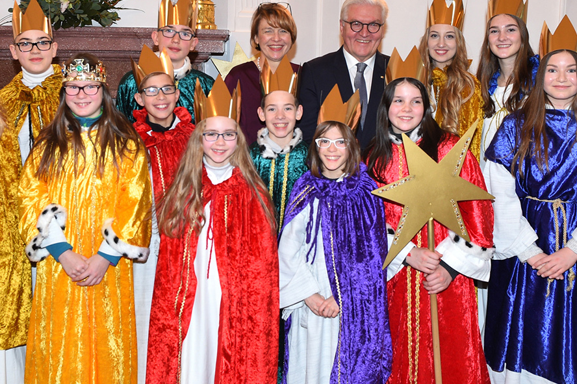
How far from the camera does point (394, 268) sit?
248 cm

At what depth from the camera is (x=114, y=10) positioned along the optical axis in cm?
441

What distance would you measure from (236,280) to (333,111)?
2.43 ft

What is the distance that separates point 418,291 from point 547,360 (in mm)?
586

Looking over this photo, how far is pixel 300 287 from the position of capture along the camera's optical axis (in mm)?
2400

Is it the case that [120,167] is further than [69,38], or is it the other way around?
[69,38]

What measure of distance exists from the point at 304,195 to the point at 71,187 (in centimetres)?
90

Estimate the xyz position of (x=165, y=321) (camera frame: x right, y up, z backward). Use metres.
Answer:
(-0.47, -0.49, -2.39)

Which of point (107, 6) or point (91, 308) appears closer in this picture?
point (91, 308)

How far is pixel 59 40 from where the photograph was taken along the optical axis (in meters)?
3.98

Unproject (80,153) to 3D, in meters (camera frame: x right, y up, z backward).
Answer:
(-0.81, 0.15, -2.38)

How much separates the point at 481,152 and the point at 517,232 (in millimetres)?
468

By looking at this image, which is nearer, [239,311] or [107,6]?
[239,311]

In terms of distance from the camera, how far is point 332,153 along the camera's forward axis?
2353 mm

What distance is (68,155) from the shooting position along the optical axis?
94.1 inches

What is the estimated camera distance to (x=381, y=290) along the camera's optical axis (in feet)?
7.90

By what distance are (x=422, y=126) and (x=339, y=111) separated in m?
0.34

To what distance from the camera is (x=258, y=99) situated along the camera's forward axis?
3255 millimetres

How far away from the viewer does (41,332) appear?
7.91 ft

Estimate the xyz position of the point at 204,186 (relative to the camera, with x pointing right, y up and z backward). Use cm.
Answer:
(-32, 2, -237)

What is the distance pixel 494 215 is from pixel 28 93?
2.02 meters
